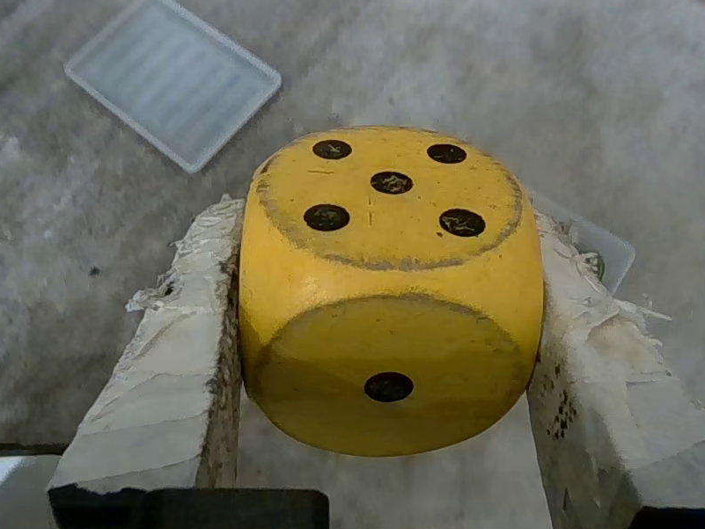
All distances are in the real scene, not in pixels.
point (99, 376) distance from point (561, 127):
652 mm
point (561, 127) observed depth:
737 mm
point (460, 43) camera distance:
780 mm
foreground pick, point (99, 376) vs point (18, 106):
point (99, 376)
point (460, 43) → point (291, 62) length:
235 mm
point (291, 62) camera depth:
780 mm
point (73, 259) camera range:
707 mm
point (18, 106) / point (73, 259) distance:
258 mm
